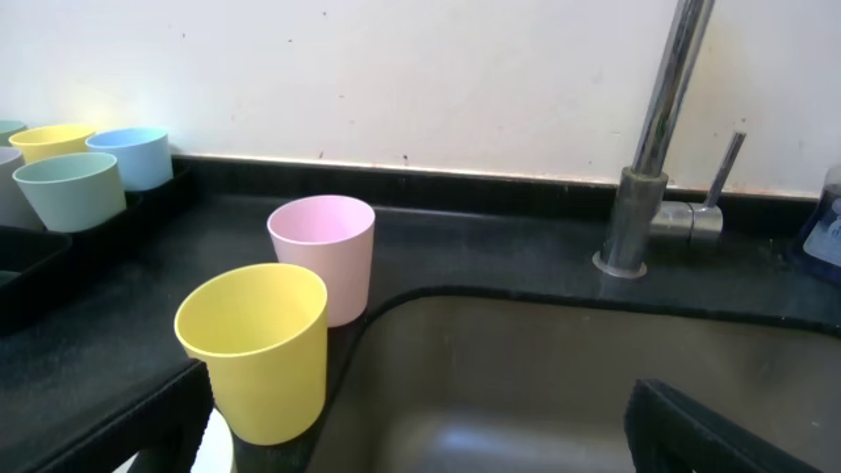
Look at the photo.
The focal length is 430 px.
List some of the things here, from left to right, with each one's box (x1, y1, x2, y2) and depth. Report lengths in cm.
1. black tray: [0, 226, 71, 335], 32.8 cm
2. yellow cup: [9, 125, 96, 164], 48.1 cm
3. light green cup: [13, 152, 126, 233], 37.3 cm
4. light blue cup: [87, 127, 173, 191], 46.0 cm
5. yellow cup: [175, 264, 327, 445], 26.8 cm
6. light purple cup: [267, 196, 376, 327], 35.3 cm
7. sink basin: [307, 297, 841, 473], 31.8 cm
8. metal faucet: [593, 0, 745, 279], 36.7 cm
9. dark blue bottle: [790, 166, 841, 284], 40.5 cm

